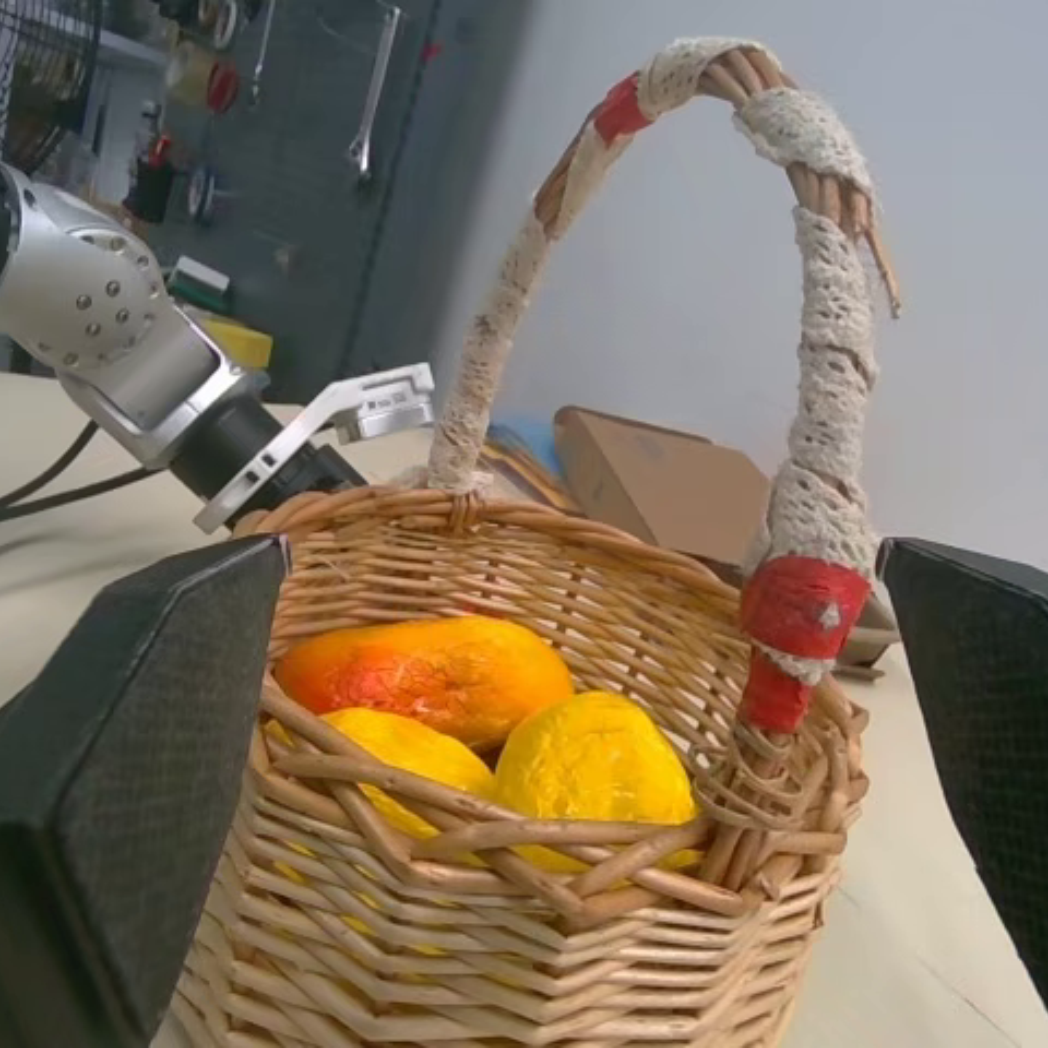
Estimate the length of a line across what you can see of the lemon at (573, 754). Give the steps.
Physical span: about 4.5 cm
Edges: (502, 751), (676, 760)
Apparent span = sqrt((676 - 502)^2 + (760 - 751)^2) = 174 px
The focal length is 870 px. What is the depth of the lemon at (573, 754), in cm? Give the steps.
Distance = focal length * physical span / apparent span = 870 * 4.5 / 174 = 22.5 cm
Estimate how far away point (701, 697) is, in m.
0.310
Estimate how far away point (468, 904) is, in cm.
15.6
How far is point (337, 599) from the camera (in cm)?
30.4
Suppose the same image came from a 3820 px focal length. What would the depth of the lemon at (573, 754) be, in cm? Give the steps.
Distance = focal length * physical span / apparent span = 3820 * 4.5 / 174 = 98.8 cm
